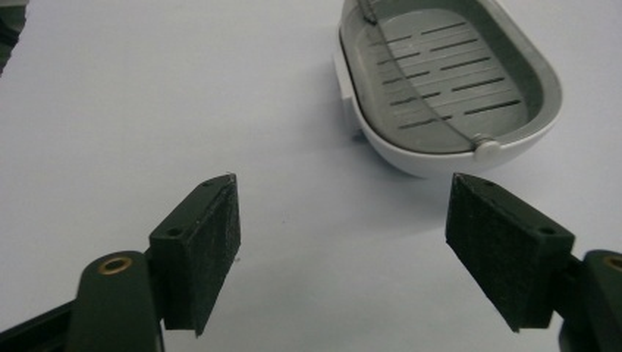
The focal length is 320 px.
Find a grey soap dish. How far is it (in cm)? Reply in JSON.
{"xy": [449, 84], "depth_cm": 16.3}
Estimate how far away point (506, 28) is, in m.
0.160
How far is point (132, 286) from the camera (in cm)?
5.8
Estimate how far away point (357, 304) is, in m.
0.132
